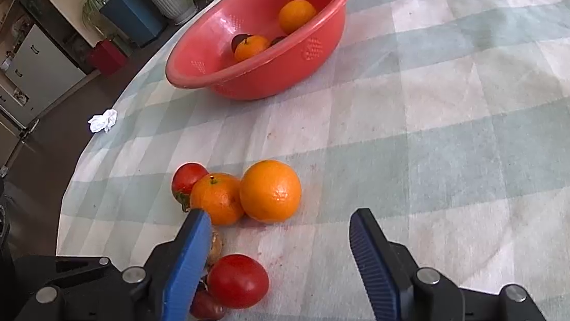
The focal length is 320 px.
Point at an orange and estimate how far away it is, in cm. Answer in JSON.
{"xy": [269, 187], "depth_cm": 17.1}
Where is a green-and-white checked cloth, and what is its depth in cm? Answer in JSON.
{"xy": [492, 101], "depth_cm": 15.7}
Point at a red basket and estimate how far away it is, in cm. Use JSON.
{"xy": [200, 61], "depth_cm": 31.5}
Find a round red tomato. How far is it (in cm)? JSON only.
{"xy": [238, 280], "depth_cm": 14.9}
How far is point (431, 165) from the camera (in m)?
0.158
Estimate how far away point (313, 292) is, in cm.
14.8
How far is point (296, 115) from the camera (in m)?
0.239
